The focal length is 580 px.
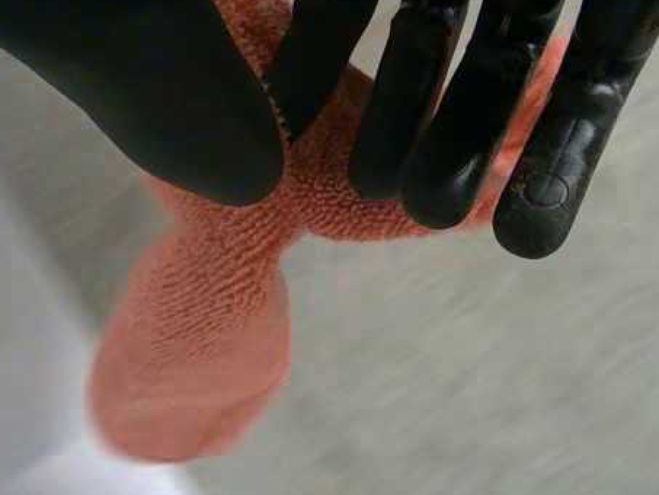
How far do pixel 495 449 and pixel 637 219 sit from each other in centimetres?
29.1

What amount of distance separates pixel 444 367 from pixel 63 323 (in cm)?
42.8

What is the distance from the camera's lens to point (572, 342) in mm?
603

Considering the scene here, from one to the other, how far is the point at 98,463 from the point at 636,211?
0.612 meters

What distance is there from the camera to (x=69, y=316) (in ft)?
2.192

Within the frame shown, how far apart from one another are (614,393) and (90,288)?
591mm

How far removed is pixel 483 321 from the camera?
61.5 cm

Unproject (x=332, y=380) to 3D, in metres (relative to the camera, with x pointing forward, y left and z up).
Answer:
(0.631, -0.004, -0.146)

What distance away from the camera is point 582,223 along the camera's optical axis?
60.7cm

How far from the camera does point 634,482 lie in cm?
59.0

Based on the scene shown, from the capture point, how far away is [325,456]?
0.629m

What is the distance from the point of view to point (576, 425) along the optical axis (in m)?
0.598

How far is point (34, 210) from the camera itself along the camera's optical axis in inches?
26.76

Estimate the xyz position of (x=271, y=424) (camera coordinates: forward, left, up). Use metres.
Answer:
(0.637, 0.063, -0.195)

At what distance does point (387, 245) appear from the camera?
631mm

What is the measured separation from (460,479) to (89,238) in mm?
494

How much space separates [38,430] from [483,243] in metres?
0.472

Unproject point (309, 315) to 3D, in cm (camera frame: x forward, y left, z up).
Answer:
(63.7, 2.2, -7.4)
